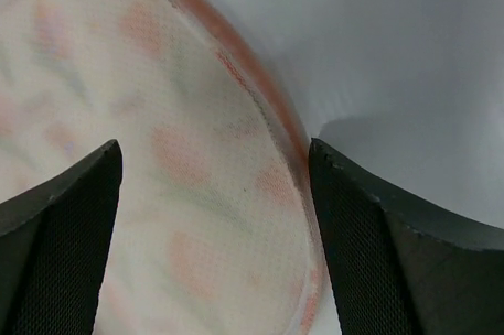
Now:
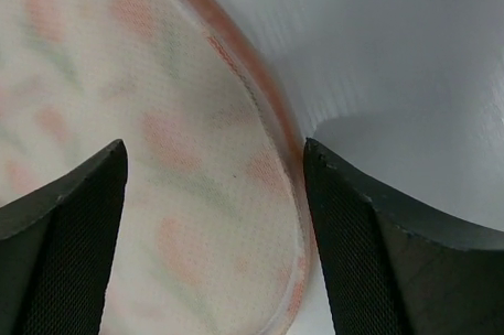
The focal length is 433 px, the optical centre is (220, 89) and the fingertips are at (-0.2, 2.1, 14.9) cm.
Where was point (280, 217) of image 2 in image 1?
[291, 230]
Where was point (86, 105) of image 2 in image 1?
[95, 120]
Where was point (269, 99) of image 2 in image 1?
[278, 113]
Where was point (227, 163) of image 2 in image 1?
[237, 177]
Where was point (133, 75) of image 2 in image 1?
[142, 90]
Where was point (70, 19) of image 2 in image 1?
[78, 36]
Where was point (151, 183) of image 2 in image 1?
[162, 198]
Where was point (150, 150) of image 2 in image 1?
[160, 165]
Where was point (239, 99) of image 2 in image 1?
[248, 113]
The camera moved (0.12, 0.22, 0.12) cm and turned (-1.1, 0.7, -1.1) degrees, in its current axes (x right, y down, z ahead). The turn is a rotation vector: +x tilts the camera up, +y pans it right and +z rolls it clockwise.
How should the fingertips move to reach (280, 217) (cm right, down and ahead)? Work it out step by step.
Same point in image 1: (291, 230)
Lens distortion: small
Corrected for the turn = (291, 230) rotated by (1.1, -0.7, 1.1) degrees = (283, 222)
Shift in y = 222 − 217 = 5 px, too small to triangulate
Estimated depth ≈ 16.2 cm
Right of the camera = (x − centre x) × depth / focal length = (280 − 220) × 16.2 / 433 = 2.2 cm
Down from the camera = (y − centre y) × depth / focal length = (217 − 89) × 16.2 / 433 = 4.8 cm
From the fingertips = (right, down, depth) − fingertips = (2.2, 4.8, 16.2) − (-0.2, 2.1, 14.9) = (2.4, 2.7, 1.3) cm
Between the fingers? no
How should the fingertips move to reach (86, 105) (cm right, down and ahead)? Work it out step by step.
Same point in image 1: (95, 120)
Lens distortion: small
Corrected for the turn = (95, 120) rotated by (1.1, -0.7, 1.1) degrees = (89, 109)
Shift in y = 109 − 105 = 4 px, too small to triangulate
Estimated depth ≈ 19.3 cm
Right of the camera = (x − centre x) × depth / focal length = (86 − 220) × 19.3 / 433 = -6.0 cm
Down from the camera = (y − centre y) × depth / focal length = (105 − 89) × 19.3 / 433 = 0.7 cm
From the fingertips = (right, down, depth) − fingertips = (-6.0, 0.7, 19.3) − (-0.2, 2.1, 14.9) = (-5.8, -1.4, 4.4) cm
Between the fingers? no
